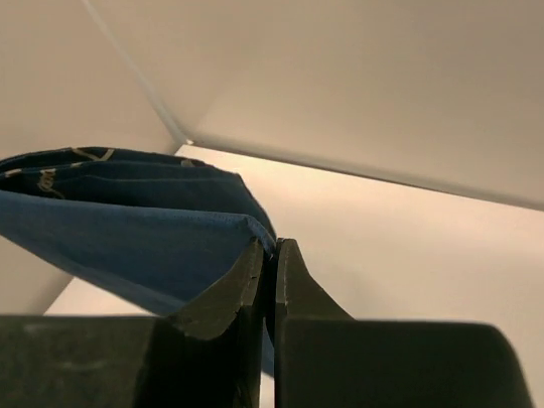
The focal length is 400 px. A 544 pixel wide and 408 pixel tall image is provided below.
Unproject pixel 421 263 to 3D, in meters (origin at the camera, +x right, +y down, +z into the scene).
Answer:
(0.241, 0.096, 0.627)

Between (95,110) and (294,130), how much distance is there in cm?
43.0

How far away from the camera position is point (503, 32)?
0.426 m

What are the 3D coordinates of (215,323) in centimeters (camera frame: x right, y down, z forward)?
(-1.0, 2.2, 7.3)

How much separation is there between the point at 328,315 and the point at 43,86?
84.4cm

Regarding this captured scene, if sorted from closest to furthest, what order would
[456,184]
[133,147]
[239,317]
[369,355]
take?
[369,355], [239,317], [456,184], [133,147]

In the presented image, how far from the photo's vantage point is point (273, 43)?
2.011 ft

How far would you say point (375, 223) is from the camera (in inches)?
27.63

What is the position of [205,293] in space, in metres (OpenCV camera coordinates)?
(-0.015, 0.021, 0.093)

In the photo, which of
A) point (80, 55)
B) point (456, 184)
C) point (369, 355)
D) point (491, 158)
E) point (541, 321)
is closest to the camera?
point (369, 355)

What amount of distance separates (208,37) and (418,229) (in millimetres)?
488

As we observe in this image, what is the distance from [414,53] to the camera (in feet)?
1.660

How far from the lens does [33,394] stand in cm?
3.1

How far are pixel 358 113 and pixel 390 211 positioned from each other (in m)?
0.187

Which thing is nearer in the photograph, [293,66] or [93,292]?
[293,66]

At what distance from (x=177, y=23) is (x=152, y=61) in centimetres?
16.3

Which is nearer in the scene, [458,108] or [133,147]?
[458,108]

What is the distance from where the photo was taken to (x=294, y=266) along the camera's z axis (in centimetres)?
11.1

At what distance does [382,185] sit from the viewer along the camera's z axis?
0.748m

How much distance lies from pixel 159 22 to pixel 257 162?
1.136ft

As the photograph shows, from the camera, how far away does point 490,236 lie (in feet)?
2.028

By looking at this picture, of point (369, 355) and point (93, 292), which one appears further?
point (93, 292)

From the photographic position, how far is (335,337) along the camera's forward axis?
32 mm
